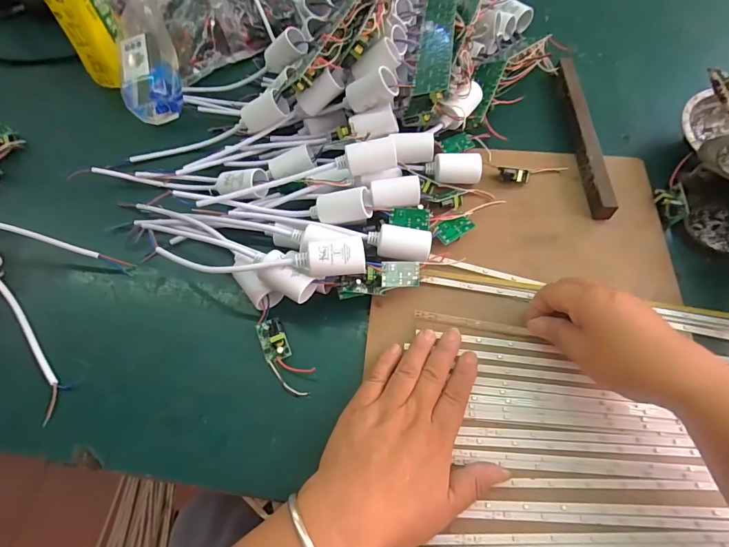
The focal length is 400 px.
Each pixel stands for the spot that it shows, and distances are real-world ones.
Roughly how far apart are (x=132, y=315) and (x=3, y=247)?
6.56 inches

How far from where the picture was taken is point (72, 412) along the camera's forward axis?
0.323 meters

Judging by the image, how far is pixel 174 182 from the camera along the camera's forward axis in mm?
418

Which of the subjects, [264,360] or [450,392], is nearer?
[450,392]

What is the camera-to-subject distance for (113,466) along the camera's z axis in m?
0.306

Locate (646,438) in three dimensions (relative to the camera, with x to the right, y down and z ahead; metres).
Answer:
(0.206, 0.120, 0.295)

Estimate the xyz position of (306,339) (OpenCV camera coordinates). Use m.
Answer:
(-0.049, 0.056, 0.346)

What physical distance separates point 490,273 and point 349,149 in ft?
0.543

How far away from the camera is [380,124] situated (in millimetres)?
383

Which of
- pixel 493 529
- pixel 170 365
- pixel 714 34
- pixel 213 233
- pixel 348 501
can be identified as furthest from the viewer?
pixel 714 34

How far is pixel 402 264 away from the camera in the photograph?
0.336m

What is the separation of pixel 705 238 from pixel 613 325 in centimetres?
20.0

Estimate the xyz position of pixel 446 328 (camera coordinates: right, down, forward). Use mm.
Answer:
(68, 45, 335)

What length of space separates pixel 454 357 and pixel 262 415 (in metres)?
0.157

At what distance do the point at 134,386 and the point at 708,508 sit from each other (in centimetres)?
42.9

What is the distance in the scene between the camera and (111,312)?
14.08 inches

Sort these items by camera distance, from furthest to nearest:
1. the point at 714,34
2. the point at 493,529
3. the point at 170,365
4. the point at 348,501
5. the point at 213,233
the point at 714,34
the point at 213,233
the point at 170,365
the point at 493,529
the point at 348,501

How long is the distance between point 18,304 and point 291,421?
0.272 metres

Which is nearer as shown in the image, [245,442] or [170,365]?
[245,442]

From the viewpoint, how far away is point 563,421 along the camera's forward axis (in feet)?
0.992

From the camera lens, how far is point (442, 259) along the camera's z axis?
0.360m

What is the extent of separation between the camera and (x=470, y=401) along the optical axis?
1.014 feet

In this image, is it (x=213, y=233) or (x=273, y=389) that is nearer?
(x=273, y=389)
